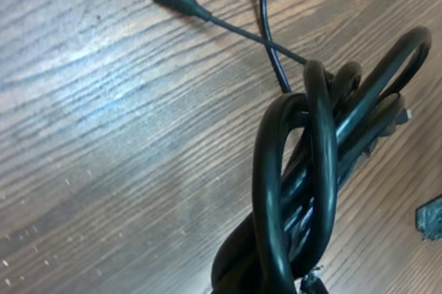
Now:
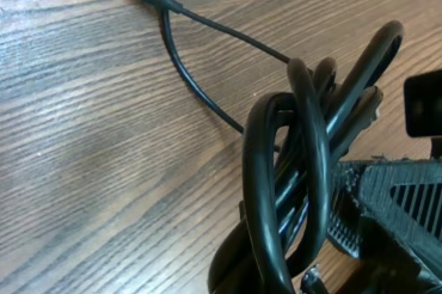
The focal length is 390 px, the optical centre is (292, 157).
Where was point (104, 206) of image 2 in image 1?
hidden
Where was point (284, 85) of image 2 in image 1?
hidden
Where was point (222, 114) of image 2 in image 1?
hidden
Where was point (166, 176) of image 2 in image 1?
hidden
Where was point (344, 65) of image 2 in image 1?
out of view
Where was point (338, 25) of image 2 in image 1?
out of view
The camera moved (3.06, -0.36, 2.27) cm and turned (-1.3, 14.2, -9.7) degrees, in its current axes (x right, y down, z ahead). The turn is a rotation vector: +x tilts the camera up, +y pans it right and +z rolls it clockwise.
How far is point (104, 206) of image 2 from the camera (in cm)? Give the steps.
In image 1: hidden, so can't triangulate
Estimated depth ≈ 25.1 cm
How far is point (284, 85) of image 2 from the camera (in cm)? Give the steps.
In image 1: hidden, so can't triangulate
Estimated depth ≈ 33.8 cm
